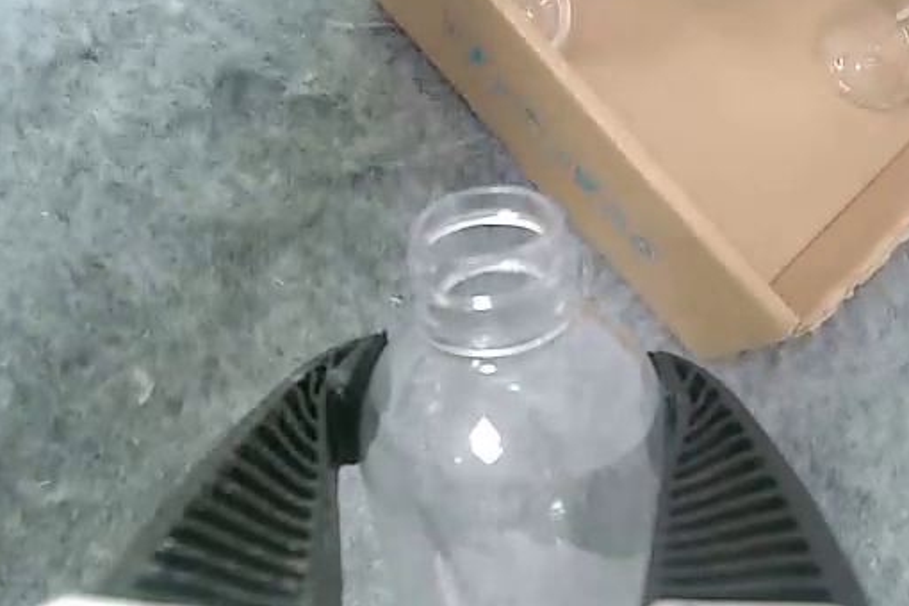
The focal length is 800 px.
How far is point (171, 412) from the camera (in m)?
0.209
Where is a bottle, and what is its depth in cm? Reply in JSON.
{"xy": [515, 416], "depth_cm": 11.1}
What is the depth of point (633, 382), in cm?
11.8
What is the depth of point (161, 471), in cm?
20.4
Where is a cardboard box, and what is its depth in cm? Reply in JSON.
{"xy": [688, 129], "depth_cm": 26.5}
